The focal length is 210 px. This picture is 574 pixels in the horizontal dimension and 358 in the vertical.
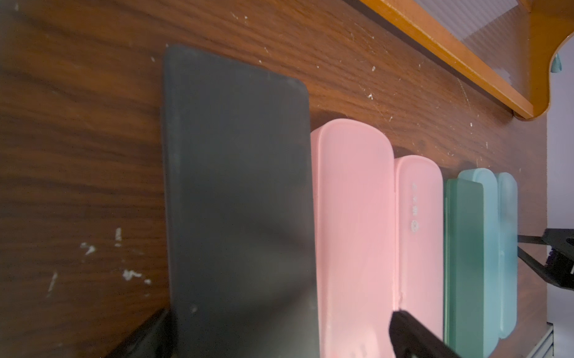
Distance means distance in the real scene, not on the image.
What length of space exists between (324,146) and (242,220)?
6.8cm

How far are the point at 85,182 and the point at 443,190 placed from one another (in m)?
0.27

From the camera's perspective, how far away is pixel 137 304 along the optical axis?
0.09 metres

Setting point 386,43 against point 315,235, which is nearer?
point 315,235

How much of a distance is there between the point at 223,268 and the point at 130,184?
5.7 centimetres

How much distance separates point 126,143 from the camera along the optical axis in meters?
0.10

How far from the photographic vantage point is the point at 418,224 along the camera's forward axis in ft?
0.58

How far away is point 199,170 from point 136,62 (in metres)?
0.06

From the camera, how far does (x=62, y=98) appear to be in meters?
0.09

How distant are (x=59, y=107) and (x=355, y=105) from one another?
17.7cm

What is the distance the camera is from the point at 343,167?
13.8 centimetres

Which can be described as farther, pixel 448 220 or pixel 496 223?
pixel 496 223

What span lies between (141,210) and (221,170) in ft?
0.14

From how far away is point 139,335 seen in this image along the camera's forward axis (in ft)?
0.23

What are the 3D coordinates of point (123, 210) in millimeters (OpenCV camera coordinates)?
(-74, 14, 94)

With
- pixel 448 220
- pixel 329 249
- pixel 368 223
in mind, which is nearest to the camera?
pixel 329 249

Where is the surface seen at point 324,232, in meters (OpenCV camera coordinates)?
(0.022, 0.030, 0.123)

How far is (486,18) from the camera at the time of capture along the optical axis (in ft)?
0.99

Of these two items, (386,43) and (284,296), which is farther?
(386,43)

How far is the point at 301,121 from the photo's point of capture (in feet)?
0.38

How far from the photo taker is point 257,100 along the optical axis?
10.5cm

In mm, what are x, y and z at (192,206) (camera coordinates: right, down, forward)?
(-38, 11, 84)

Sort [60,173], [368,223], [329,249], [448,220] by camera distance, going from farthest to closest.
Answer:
[448,220] > [368,223] > [329,249] > [60,173]
